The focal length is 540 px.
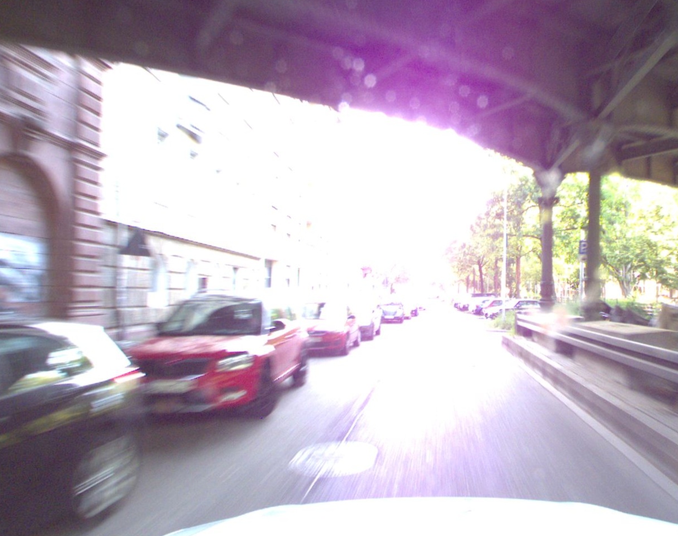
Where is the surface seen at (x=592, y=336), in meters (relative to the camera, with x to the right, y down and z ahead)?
(3.75, 0.99, 7.48)

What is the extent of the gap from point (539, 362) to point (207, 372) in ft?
20.4

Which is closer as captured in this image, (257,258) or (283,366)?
(283,366)

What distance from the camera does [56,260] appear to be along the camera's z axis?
38.9ft

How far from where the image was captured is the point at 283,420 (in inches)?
273

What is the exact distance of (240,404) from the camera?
21.1 feet

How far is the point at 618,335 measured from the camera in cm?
671

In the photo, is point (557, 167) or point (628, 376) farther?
point (557, 167)

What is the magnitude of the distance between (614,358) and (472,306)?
4249cm

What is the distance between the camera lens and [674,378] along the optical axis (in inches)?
190

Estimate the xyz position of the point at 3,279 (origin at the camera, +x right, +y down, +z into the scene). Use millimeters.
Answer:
(-5906, 232, 10860)

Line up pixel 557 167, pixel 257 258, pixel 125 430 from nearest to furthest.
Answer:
pixel 125 430 < pixel 557 167 < pixel 257 258

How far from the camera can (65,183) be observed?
11.9m

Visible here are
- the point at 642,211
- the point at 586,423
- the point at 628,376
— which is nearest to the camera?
the point at 586,423

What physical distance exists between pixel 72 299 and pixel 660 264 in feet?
92.8

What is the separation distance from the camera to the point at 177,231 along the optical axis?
16892 mm

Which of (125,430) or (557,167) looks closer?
(125,430)

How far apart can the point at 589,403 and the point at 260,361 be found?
4.14 metres

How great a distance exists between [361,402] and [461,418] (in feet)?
5.68

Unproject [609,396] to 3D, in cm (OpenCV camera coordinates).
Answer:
(325, 151, 602)

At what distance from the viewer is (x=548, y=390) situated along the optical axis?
327 inches

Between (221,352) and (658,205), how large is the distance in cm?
2934

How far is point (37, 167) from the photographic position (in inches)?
442
